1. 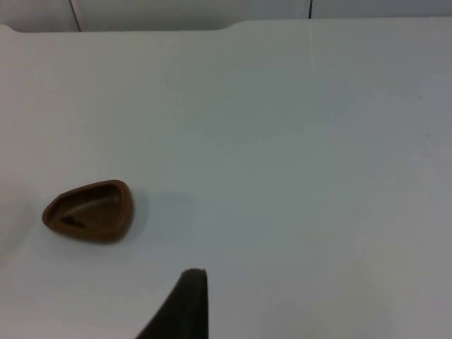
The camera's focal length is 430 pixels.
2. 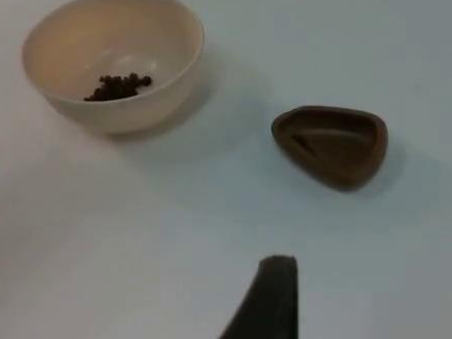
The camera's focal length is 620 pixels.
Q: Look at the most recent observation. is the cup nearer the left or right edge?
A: right
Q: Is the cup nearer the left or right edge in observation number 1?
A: left
